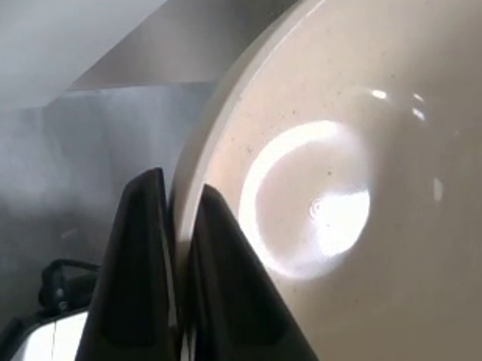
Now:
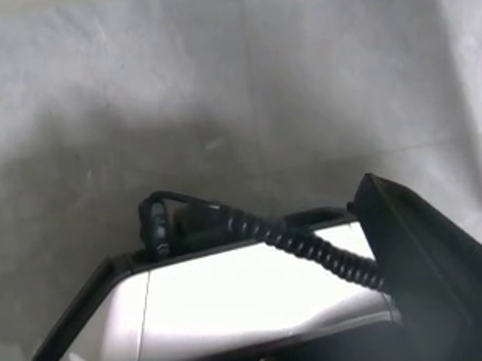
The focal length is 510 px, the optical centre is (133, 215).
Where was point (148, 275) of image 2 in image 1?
[55, 325]
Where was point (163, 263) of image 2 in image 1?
[65, 315]
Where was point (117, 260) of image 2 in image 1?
[24, 318]
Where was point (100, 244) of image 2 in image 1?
out of view
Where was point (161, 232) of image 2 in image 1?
[60, 292]
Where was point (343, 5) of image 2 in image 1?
[177, 126]
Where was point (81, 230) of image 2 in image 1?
out of view
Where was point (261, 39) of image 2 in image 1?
[120, 148]
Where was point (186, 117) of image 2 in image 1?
[63, 207]
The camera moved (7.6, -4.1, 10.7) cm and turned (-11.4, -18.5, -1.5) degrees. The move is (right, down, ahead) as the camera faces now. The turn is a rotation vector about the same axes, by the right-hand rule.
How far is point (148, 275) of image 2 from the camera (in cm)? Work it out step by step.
In image 1: (55, 325)
Lens distortion: small
With the camera's turn undone = (55, 325) rotated by (11.4, 18.5, 1.5) degrees = (220, 221)
Shift in x = 220 - 148 = 72 px
Pixels from centre = 220 - 133 = 87 px
Depth = (focal length * move right - pixels from centre * move ahead) / shift = (510 * 7.6 - 87 * 10.7) / 72 = (3876 - 930.9) / 72 = 2945.1 / 72 = 40.9 cm
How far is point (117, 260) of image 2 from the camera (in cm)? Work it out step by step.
In image 1: (24, 318)
Lens distortion: small
With the camera's turn undone = (24, 318) rotated by (11.4, 18.5, 1.5) degrees = (190, 213)
Shift in x = 190 - 117 = 73 px
Pixels from centre = 190 - 133 = 57 px
Depth = (focal length * move right - pixels from centre * move ahead) / shift = (510 * 7.6 - 57 * 10.7) / 73 = (3876 - 609.9) / 73 = 3266.1 / 73 = 44.7 cm
